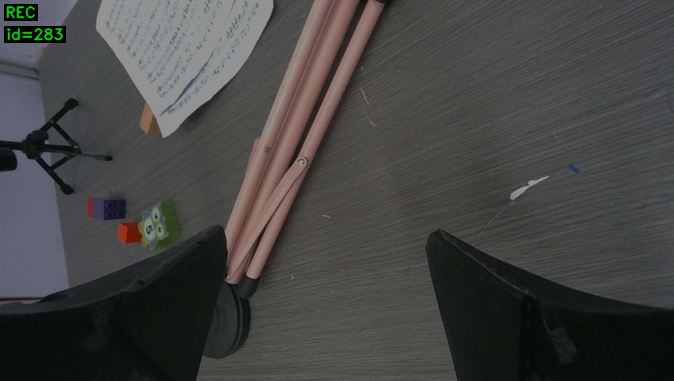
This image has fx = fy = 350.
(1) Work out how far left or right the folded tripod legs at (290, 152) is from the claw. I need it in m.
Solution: Left: 0.034 meters.
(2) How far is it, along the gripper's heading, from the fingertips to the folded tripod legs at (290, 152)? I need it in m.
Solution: Approximately 0.144 meters.
